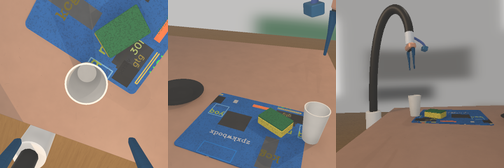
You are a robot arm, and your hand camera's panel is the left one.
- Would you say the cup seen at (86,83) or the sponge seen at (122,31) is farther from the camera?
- The cup
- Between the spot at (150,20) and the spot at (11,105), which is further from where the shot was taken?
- The spot at (11,105)
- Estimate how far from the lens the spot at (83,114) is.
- 400 millimeters
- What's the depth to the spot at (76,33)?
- 348 millimeters
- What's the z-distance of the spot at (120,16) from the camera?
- 305 millimeters
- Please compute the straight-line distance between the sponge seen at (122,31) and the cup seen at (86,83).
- 139 millimeters
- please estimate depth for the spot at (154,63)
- 359 millimeters
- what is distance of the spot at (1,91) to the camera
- 391 millimeters
